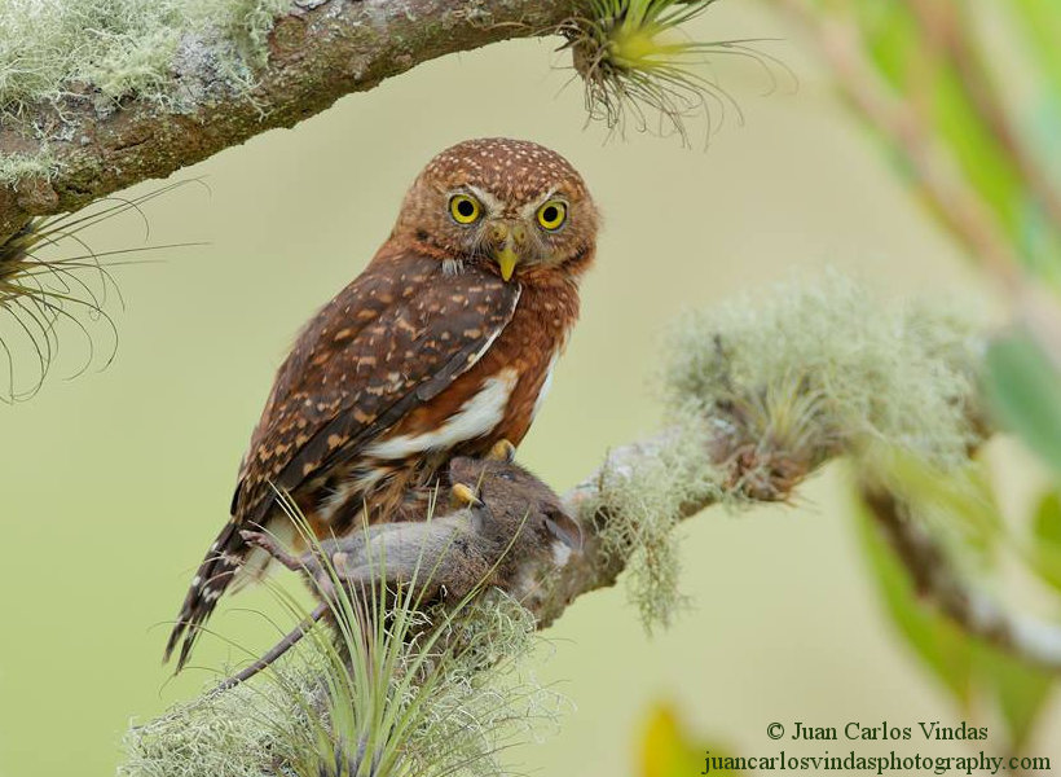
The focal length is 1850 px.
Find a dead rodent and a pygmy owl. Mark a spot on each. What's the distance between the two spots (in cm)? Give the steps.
Dead rodent: at (440, 544), depth ~ 40.9 cm
Pygmy owl: at (414, 356), depth ~ 45.4 cm
Offset in the image plane ~ 4.3 cm
Depth offset = 45.4 - 40.9 = 4.5 cm
Total distance = sqrt(offset in the image plane**2 + depth offset**2) = sqrt(4.3**2 + 4.5**2) = 6.2 cm
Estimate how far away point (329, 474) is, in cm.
45.7
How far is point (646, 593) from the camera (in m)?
0.478
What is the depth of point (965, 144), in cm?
22.2
